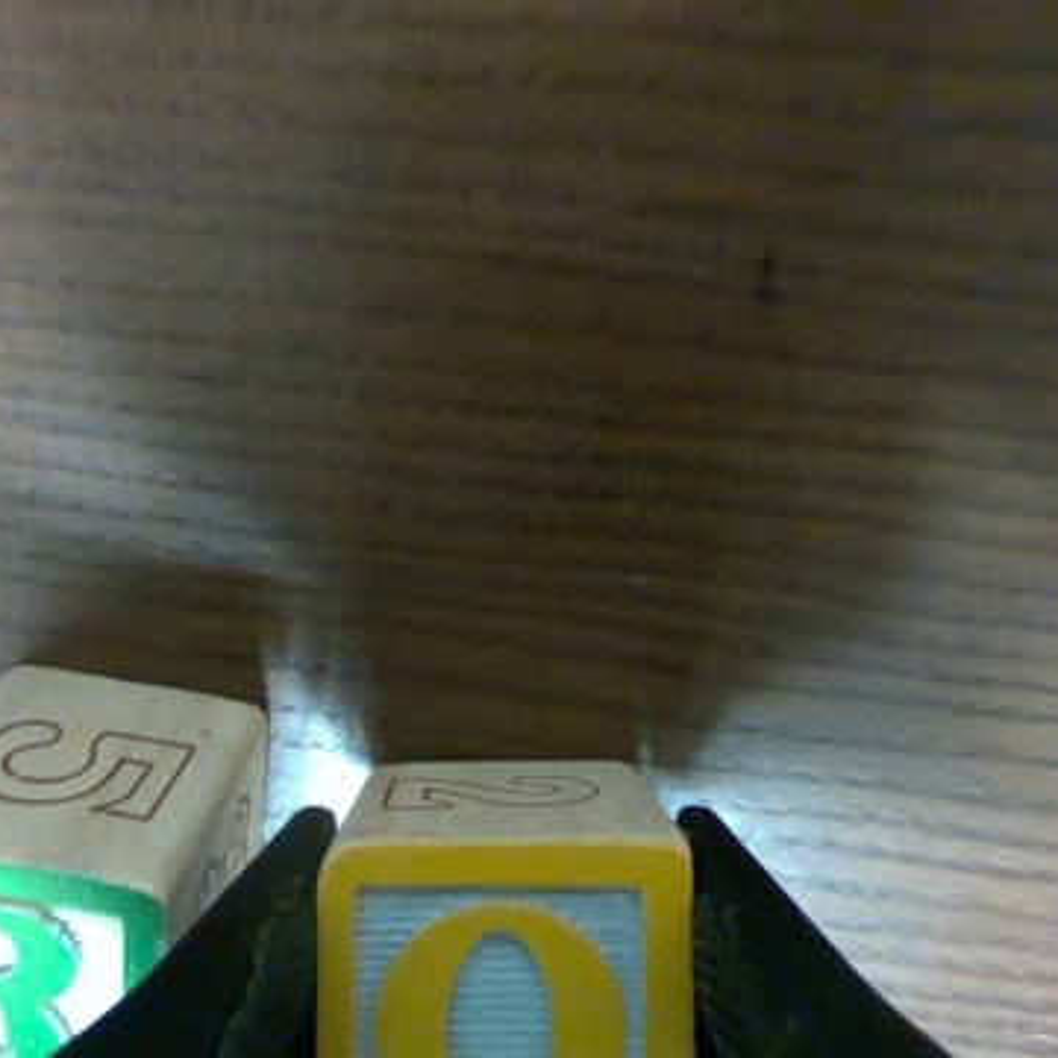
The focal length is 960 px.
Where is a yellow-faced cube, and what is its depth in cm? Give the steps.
Position in the image: (504, 880)
Opposite edges: (318, 909), (689, 909)
Apparent size = 689 - 318 = 371 px
Real size ~ 2.9 cm
Depth = focal length * real size / apparent size = 960 * 2.9 / 371 = 7.5 cm
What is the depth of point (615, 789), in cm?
9.2
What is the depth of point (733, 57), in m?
0.080
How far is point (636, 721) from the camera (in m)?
0.102
